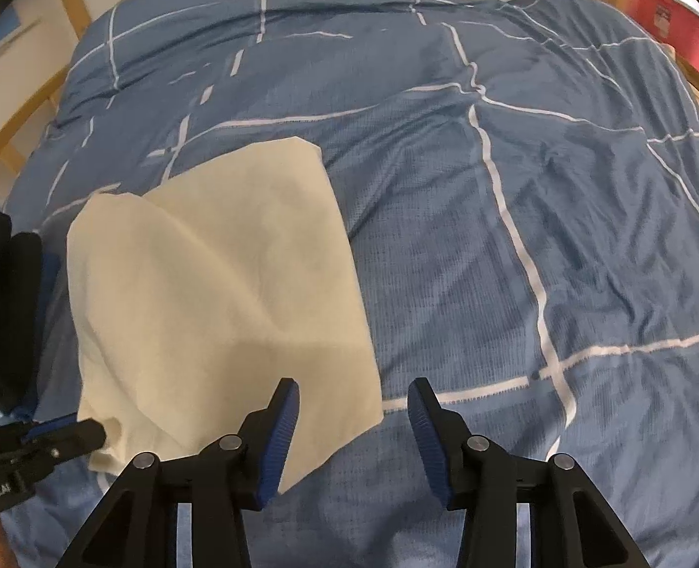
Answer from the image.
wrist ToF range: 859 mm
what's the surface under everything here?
wrinkled blue fabric with white lines

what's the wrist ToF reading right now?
The wrist ToF reads 859 mm.

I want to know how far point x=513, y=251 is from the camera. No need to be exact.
about 200 mm

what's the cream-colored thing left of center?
a piece of folded cloth

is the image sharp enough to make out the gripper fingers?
Yes, the fingers and their screws are reasonably clear, though the image looks a bit smoothed.

